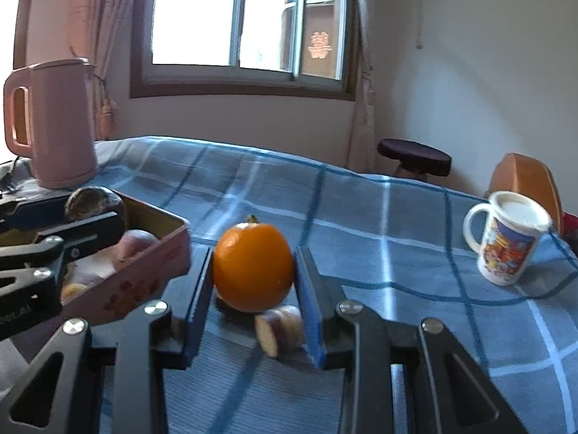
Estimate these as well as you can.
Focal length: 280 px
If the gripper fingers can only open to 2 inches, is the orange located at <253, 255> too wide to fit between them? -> No.
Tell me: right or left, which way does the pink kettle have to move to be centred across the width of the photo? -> Right.
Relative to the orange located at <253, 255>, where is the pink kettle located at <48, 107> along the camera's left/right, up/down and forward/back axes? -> Left: 13.9 inches / up: 6.3 inches / forward: 10.7 inches.
